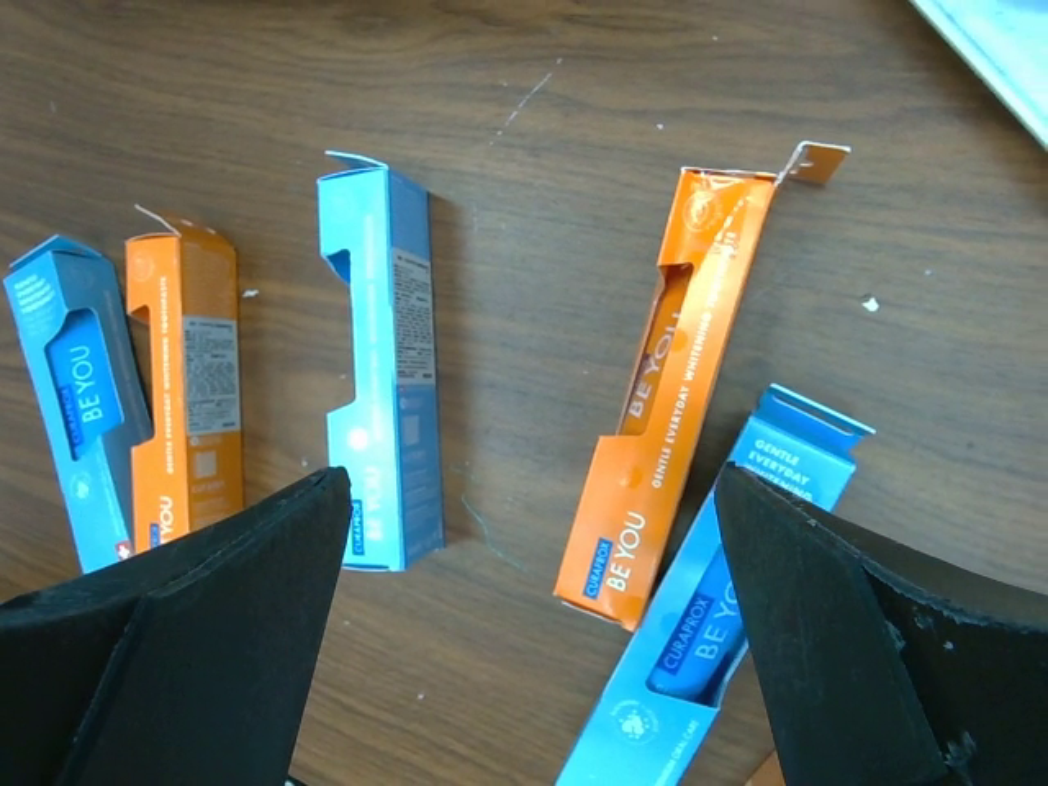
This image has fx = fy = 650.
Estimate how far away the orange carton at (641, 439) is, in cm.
22.1
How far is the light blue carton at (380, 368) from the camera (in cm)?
25.7
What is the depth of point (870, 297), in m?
0.230
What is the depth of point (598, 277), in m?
0.261
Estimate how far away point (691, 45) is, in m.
0.247
